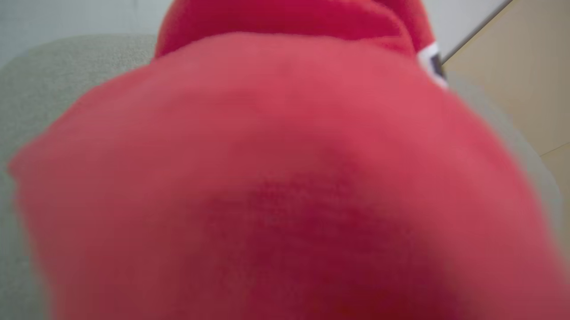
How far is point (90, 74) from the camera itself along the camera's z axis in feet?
0.495

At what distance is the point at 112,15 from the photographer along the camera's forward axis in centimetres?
33.5

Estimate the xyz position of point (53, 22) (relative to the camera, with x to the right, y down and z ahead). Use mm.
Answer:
(-355, -239, 306)

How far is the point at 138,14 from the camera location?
348 mm

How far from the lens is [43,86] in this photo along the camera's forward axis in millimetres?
145

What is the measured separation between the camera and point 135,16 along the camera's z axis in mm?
348

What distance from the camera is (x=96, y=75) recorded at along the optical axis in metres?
0.151

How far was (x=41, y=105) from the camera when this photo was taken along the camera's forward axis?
0.137 meters

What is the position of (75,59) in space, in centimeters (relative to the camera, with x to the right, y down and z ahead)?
(-16.0, -9.1, 15.7)

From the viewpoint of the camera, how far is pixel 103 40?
174 millimetres

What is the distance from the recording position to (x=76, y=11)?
0.309m

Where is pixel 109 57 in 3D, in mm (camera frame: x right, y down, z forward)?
(-135, -94, 163)
